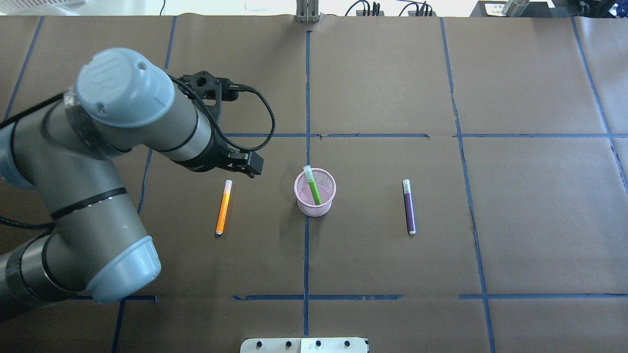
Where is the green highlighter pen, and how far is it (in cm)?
(307, 170), 75.1 cm
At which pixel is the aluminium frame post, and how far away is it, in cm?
(307, 11), 99.2 cm
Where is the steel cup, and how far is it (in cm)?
(512, 8), 107.3 cm
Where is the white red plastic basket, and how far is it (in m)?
(7, 7), 1.141 m
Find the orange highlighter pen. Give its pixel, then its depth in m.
(227, 187), 0.841 m
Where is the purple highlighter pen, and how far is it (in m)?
(409, 210), 0.818 m
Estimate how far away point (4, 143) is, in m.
0.333
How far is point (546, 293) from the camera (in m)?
0.763
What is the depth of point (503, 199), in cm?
84.2
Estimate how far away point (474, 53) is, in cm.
99.2
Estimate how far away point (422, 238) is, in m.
0.803
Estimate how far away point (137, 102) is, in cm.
31.9
